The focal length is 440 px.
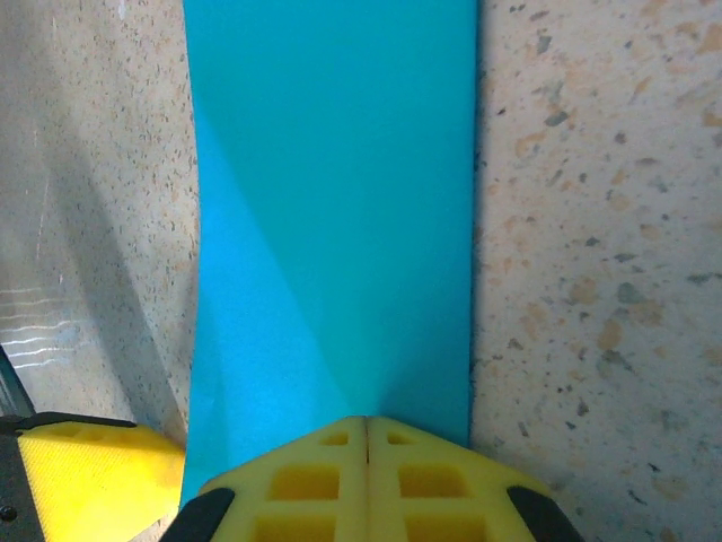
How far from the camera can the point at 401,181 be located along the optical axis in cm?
8.6

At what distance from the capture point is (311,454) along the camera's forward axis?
0.243ft

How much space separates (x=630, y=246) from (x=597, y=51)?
28 mm

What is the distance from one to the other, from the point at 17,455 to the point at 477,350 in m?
0.173

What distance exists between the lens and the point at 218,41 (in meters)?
0.128

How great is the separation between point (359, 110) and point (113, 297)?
182 millimetres

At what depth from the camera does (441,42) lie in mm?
77

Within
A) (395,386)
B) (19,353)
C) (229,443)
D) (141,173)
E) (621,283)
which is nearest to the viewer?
(621,283)

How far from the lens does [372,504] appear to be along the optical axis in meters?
0.060

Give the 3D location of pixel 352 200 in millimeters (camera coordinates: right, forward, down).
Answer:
(-2, 96, -16)

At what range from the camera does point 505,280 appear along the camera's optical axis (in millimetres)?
74

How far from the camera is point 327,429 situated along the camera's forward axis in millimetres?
84

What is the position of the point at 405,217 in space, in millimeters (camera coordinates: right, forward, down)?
(8, 86, -11)

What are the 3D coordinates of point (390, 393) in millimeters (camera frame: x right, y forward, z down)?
(6, 92, 24)

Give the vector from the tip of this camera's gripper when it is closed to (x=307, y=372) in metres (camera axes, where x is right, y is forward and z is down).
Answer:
(-0.015, 0.018, -0.010)

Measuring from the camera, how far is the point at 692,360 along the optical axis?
0.057 metres

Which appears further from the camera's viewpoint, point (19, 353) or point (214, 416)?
point (19, 353)

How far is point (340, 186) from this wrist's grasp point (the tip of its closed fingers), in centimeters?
5.5

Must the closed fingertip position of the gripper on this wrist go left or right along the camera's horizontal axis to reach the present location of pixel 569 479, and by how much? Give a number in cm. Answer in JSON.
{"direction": "right", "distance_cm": 3.1}

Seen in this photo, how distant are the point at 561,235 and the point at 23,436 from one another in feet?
0.625

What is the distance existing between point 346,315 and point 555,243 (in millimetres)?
48

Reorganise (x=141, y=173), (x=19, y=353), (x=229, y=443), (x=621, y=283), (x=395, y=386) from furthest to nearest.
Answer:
(x=19, y=353), (x=141, y=173), (x=229, y=443), (x=395, y=386), (x=621, y=283)

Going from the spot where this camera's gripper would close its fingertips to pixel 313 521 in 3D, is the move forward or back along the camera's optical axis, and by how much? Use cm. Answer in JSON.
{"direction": "back", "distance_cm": 3.4}

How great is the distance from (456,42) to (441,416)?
0.067 metres

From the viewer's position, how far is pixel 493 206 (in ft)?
0.244

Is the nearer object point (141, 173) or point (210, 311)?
point (210, 311)

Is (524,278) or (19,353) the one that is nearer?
(524,278)
